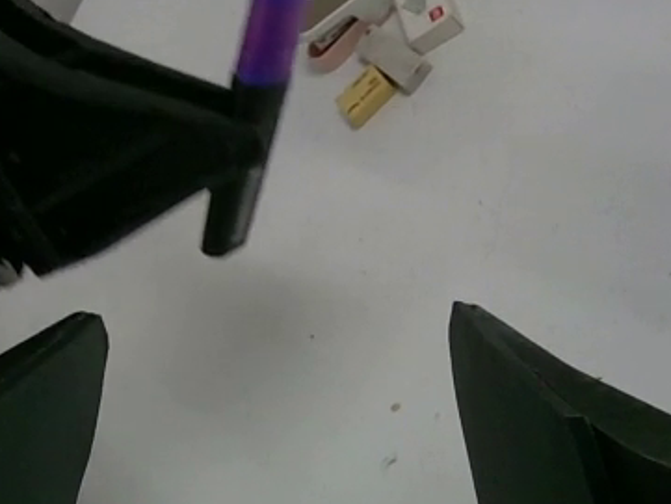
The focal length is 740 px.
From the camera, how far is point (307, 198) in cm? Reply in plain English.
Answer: The depth is 46.2 cm.
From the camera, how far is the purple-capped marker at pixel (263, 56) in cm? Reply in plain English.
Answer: The depth is 23.9 cm.
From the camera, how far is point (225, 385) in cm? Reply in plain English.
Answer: The depth is 45.9 cm.
